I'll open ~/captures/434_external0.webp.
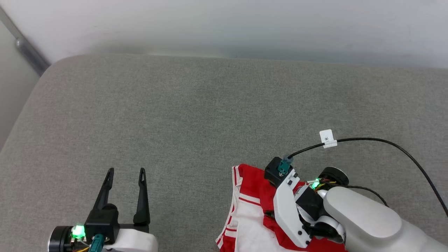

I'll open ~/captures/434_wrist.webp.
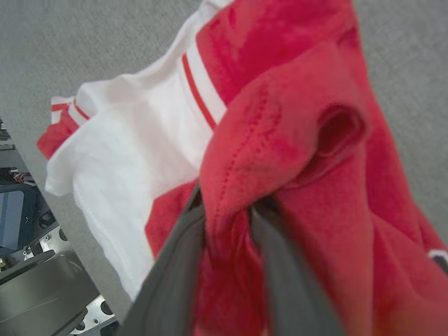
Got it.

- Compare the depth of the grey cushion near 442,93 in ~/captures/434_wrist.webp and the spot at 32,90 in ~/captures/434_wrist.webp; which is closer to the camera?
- the grey cushion near 442,93 in ~/captures/434_wrist.webp
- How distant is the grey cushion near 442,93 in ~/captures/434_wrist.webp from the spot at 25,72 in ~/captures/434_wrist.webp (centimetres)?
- about 25.6 centimeters
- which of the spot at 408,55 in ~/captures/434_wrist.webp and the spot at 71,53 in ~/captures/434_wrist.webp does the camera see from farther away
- the spot at 71,53 in ~/captures/434_wrist.webp
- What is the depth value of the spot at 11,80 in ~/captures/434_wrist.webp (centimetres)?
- about 17.3 centimeters
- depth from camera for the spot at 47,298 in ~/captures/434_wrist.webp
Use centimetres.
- about 29.2 centimeters
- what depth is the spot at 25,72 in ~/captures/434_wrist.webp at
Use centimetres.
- about 16.7 centimeters
